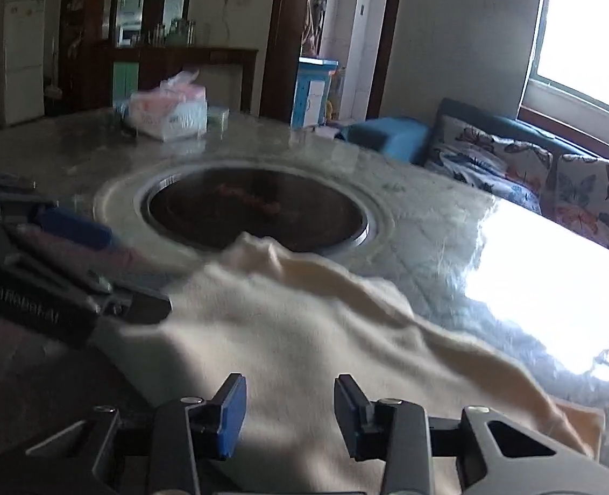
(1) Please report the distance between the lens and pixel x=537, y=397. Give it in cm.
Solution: 18.2
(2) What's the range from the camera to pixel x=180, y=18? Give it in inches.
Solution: 108.7
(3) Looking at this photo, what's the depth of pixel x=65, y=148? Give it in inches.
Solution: 20.4
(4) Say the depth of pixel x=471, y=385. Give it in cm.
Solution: 19.4
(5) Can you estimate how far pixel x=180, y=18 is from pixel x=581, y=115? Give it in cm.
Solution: 304.3
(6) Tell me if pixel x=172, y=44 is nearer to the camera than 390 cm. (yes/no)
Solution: Yes
